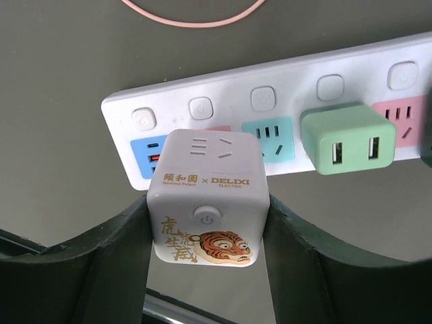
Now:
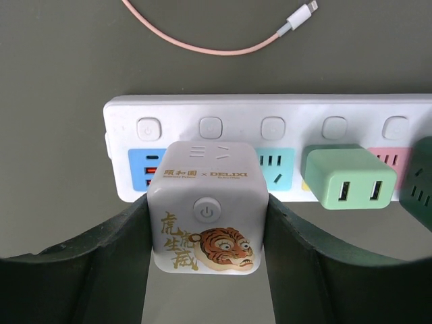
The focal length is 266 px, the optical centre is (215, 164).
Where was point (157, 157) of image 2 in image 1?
[157, 145]
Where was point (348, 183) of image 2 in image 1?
[341, 144]
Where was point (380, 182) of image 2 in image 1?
[377, 139]
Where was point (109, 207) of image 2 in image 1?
[130, 197]
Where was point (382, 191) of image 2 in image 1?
[381, 148]
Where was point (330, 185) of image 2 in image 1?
[321, 149]
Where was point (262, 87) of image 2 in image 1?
[252, 58]
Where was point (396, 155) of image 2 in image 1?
[409, 106]
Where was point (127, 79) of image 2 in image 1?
[121, 75]
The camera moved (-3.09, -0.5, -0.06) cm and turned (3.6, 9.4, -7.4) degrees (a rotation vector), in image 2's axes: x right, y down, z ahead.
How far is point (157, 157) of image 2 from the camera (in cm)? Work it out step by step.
Same point in image 1: (157, 145)
Lens distortion: small
Without the rotation = (157, 145) rotated by (-3.6, -9.4, 7.4) degrees = (112, 151)
Disparity in x = 112 − 157 = -45 px
Pixels from centre = 112 − 215 = -103 px
Depth = (focal length × move right − pixels from centre × move ahead) ÷ disparity = (266 × (-3.09) − (-103) × (-0.06)) ÷ (-45) = (-821.94 − 6.18) ÷ (-45) = -828.12 ÷ (-45) = 18.4 cm
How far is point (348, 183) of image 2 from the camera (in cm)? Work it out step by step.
Same point in image 1: (341, 144)
Lens distortion: small
Without the rotation = (341, 144) rotated by (-3.6, -9.4, 7.4) degrees = (291, 174)
Disparity in x = 291 − 348 = -57 px
Pixels from centre = 291 − 215 = 76 px
Depth = (focal length × move right − pixels from centre × move ahead) ÷ disparity = (266 × (-3.09) − 76 × (-0.06)) ÷ (-57) = (-821.94 − (-4.56)) ÷ (-57) = -817.38 ÷ (-57) = 14.3 cm
